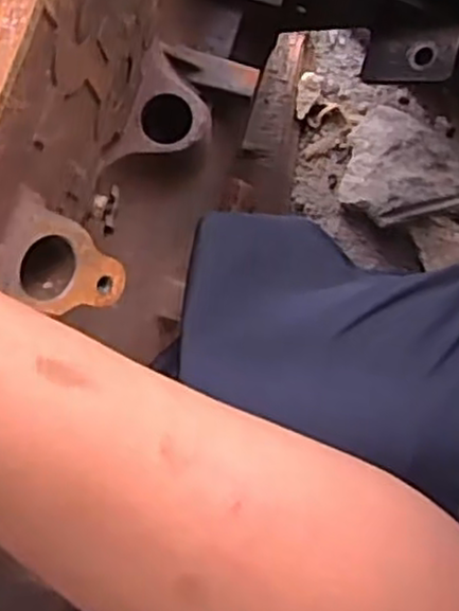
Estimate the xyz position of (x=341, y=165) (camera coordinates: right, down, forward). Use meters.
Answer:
(0.112, -0.141, 0.746)

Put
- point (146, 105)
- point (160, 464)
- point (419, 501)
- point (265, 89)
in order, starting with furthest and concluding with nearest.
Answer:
1. point (265, 89)
2. point (146, 105)
3. point (419, 501)
4. point (160, 464)

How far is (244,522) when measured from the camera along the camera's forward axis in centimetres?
22.7

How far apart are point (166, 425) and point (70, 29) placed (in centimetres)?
15.8

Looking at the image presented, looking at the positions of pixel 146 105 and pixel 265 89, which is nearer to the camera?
pixel 146 105

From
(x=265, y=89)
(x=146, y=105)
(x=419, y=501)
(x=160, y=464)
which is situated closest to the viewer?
(x=160, y=464)

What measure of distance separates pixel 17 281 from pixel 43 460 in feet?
0.363

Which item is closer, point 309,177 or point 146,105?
point 146,105

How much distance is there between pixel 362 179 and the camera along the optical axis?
0.717 metres

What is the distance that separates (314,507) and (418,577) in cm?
4.1

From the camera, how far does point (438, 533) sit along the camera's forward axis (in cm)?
26.7

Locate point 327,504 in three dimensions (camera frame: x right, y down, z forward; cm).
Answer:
(2.9, 5.8, 24.2)

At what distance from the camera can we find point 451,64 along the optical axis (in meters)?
0.488

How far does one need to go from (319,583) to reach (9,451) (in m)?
0.095

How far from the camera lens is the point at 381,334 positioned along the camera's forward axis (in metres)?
0.346

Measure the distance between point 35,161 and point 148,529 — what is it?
0.160 metres

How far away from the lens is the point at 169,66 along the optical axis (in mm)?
474

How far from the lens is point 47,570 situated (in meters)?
0.230

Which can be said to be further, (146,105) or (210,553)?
(146,105)

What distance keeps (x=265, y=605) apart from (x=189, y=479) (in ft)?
0.129

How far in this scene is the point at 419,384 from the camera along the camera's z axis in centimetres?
32.9

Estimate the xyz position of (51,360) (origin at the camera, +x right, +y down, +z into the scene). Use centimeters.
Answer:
(-5.0, 1.4, 21.7)

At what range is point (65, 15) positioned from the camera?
0.273m
